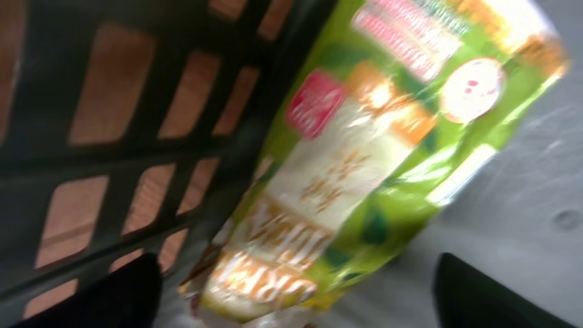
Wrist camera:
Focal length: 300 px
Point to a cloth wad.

Not found.

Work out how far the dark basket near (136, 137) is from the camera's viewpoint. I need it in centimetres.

7.0

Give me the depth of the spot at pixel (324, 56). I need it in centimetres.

7.4

